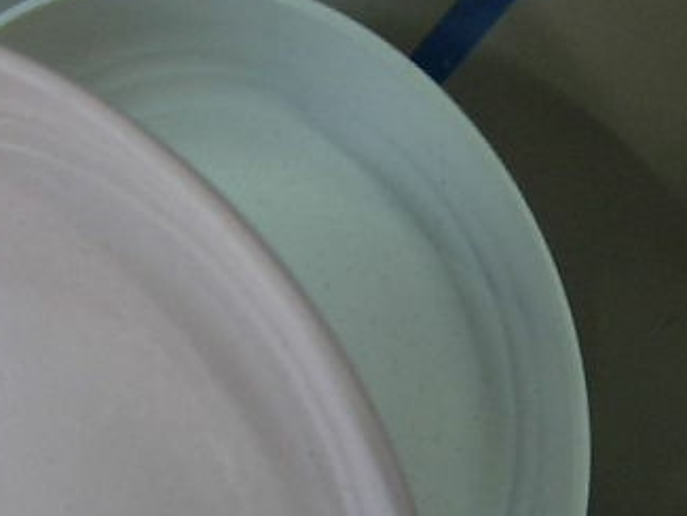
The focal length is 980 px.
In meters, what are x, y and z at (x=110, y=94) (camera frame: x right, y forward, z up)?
(-0.055, 0.234, 0.038)

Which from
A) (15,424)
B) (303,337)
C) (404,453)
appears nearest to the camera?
(303,337)

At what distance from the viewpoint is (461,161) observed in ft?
0.66

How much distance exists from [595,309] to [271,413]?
3.51 inches

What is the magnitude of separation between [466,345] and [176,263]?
0.08 m

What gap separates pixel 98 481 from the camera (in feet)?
0.56

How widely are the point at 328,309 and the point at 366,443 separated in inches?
3.53

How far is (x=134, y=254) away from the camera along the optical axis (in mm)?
156

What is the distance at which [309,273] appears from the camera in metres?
0.23

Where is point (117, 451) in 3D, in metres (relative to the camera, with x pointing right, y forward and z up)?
(-0.039, 0.168, -0.033)

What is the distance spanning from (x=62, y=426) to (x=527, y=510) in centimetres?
9.5

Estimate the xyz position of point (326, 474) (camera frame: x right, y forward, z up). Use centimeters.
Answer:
(-0.3, 14.7, -3.3)

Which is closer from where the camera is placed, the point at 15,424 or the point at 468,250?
the point at 15,424

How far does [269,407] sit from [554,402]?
0.220ft

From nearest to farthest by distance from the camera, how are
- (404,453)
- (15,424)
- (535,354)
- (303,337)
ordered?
1. (303,337)
2. (15,424)
3. (535,354)
4. (404,453)

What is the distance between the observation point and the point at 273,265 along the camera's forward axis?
141mm

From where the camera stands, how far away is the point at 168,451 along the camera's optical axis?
164 mm

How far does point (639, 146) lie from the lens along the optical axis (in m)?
0.21

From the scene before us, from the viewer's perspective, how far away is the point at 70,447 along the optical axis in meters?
0.17

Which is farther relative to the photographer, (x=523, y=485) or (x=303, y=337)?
(x=523, y=485)

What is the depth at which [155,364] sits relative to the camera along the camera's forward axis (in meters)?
0.16

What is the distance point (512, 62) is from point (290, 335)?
4.00 inches
